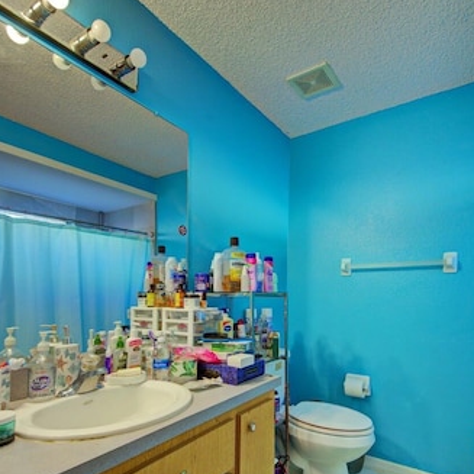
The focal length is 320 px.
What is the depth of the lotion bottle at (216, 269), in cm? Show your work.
Edges: (216, 252), (217, 292)
Real size ≈ 20.2 cm
Size in the image = √((217 − 216)² + (292 − 252)²) = 40 px
Depth = focal length × real size / size in the image = 320 × 20.2 / 40 = 161.6 cm
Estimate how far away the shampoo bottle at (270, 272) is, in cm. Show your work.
Edges: (269, 256), (270, 292)
Real size ≈ 19.8 cm
Size in the image = √((270 − 269)² + (292 − 256)²) = 36 px
Depth = focal length × real size / size in the image = 320 × 19.8 / 36 = 176.0 cm
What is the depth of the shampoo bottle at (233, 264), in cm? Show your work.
Edges: (233, 236), (233, 292)
Real size ≈ 28.1 cm
Size in the image = 292 − 236 = 56 px
Depth = focal length × real size / size in the image = 320 × 28.1 / 56 = 160.6 cm
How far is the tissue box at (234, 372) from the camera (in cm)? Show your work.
Edges: (198, 374), (265, 370)
Real size ≈ 25.3 cm
Size in the image = √((265 − 198)² + (374 − 370)²) = 67 px
Depth = focal length × real size / size in the image = 320 × 25.3 / 67 = 120.8 cm
